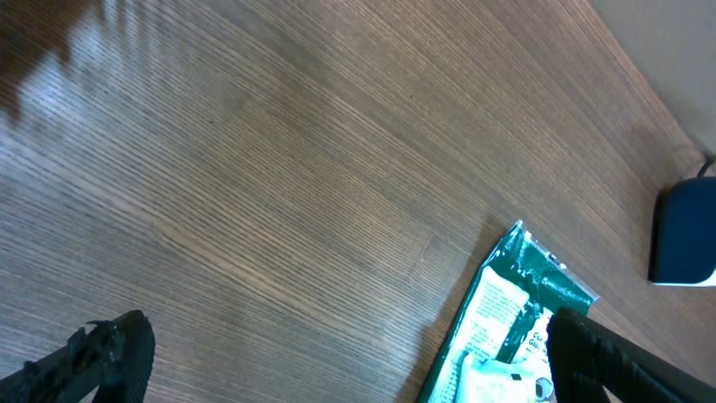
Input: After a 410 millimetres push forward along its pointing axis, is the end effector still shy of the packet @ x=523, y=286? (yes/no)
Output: no
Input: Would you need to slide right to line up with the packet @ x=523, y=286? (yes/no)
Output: yes
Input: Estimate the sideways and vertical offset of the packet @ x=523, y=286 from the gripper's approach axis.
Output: right by 139 millimetres and down by 128 millimetres
